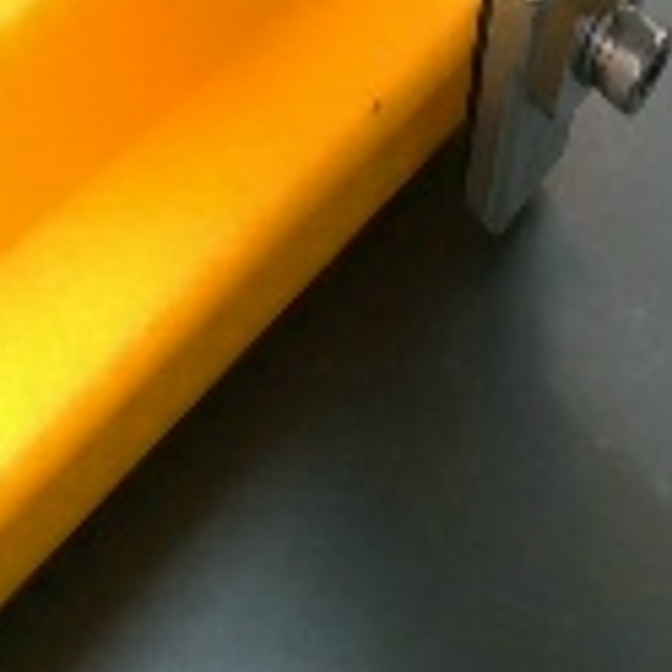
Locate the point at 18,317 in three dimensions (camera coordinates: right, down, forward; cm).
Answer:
(-4.4, -0.2, 11.9)

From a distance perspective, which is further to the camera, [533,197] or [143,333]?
[533,197]

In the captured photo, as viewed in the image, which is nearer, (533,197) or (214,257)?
(214,257)

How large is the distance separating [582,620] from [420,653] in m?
0.022

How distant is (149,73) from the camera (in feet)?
0.418

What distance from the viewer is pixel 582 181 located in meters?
0.146

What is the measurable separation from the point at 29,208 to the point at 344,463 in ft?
0.176

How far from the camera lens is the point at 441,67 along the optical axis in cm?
13.8

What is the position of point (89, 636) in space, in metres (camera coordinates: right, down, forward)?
(-0.034, 0.030, 0.119)

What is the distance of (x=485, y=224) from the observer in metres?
0.136

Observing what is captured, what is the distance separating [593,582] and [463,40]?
0.066 metres

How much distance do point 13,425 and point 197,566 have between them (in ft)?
0.096

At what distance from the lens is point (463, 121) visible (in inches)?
5.53

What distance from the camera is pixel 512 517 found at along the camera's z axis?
0.406ft

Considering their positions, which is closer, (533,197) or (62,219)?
(62,219)

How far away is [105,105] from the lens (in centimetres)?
12.5

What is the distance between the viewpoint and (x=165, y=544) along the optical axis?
12.4 cm

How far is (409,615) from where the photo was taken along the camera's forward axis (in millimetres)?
119

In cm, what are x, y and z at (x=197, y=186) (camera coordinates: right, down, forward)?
(-2.1, -1.7, 12.6)

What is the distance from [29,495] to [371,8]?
7.7 cm

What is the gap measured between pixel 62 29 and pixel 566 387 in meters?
0.085
